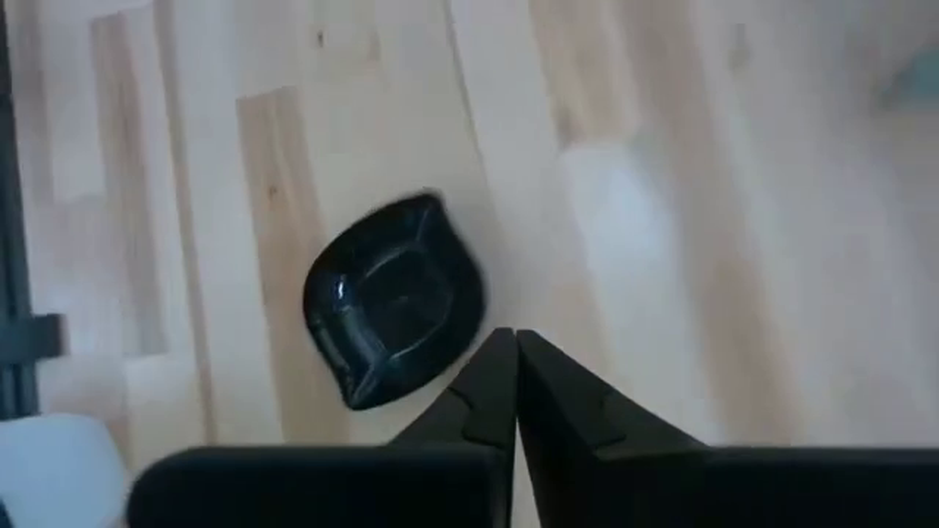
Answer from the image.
<question>would the plate be more than 4 centimetres across</question>
<answer>Yep.</answer>
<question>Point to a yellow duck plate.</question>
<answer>Yellow duck plate not visible.</answer>
